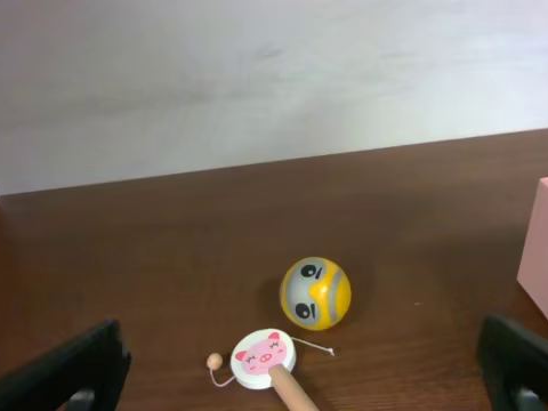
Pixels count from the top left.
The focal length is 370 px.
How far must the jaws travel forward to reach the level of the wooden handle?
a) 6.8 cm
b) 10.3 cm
b
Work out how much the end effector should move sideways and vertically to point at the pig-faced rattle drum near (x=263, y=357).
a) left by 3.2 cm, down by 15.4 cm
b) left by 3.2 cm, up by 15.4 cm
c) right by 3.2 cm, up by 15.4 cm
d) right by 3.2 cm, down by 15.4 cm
a
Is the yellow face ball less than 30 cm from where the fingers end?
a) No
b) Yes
b
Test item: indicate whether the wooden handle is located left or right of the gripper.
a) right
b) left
b
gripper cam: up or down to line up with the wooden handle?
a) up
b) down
b
